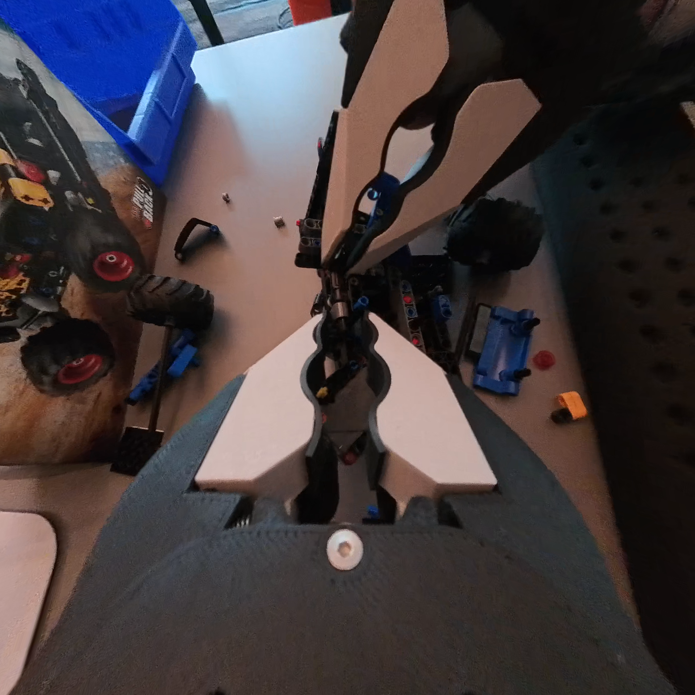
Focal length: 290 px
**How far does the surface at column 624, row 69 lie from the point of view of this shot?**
0.169 metres

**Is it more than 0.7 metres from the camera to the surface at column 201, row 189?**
no

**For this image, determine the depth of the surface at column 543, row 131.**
0.113 metres

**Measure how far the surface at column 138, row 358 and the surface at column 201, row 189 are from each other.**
0.183 metres

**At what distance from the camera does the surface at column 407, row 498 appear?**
0.069 metres

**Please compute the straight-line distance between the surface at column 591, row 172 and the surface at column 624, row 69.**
0.051 metres

